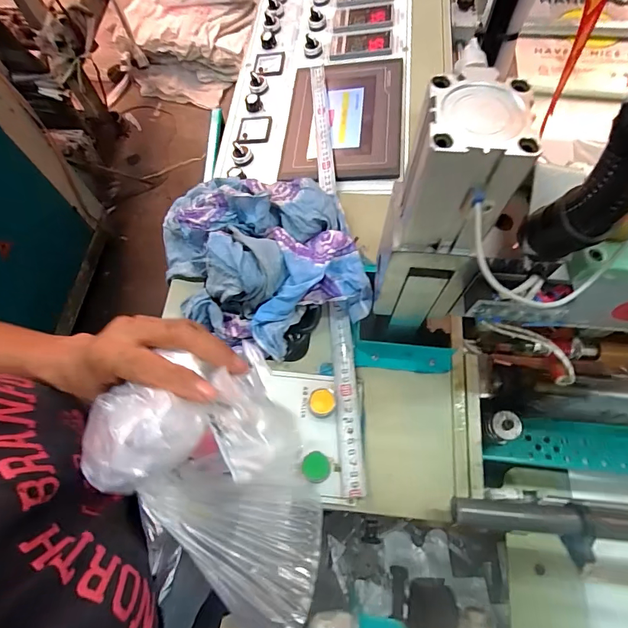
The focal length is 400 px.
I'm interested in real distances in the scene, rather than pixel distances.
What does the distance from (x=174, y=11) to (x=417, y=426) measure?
2530 mm

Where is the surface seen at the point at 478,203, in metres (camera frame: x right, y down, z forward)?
(0.085, -0.057, 0.208)

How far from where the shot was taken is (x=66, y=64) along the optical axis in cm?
148.0

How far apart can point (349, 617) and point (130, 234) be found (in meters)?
1.79

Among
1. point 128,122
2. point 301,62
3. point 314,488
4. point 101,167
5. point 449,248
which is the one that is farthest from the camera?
point 128,122

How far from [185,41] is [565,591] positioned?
8.294 feet

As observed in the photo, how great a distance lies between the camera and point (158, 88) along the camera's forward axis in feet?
6.88

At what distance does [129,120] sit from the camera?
2.02 m

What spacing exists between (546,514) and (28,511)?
1.214 feet

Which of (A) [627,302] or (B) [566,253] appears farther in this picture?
(A) [627,302]

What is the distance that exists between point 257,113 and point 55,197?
0.97 m

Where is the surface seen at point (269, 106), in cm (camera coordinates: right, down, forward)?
(-6.8, -32.1, 61.8)

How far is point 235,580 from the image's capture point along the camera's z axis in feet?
0.92

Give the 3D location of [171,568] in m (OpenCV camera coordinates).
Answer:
(-0.105, 0.187, 0.295)

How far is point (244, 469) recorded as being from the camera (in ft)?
0.79

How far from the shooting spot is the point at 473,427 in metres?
0.40

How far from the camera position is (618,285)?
0.900 ft

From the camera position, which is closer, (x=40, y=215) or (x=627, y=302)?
(x=627, y=302)

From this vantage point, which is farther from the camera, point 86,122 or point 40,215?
point 86,122

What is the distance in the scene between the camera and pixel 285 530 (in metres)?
0.32

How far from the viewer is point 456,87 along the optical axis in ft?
0.67

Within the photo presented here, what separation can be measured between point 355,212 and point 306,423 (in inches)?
11.14

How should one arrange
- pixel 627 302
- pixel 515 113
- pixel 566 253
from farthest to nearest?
pixel 627 302, pixel 566 253, pixel 515 113
